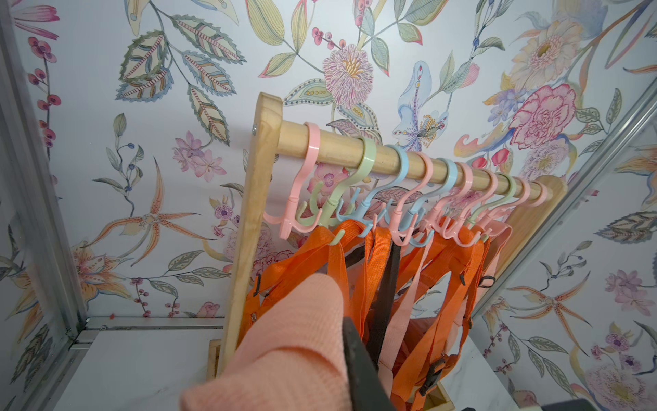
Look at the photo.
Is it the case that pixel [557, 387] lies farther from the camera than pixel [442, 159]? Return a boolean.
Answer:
true
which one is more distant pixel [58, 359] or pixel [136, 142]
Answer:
pixel [58, 359]
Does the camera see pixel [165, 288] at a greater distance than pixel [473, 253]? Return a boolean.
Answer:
true
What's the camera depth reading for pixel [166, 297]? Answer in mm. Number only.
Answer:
570
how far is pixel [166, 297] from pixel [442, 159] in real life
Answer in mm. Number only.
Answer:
667
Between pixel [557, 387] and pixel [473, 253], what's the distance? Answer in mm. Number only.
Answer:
643
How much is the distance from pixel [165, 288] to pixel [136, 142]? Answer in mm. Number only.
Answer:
340
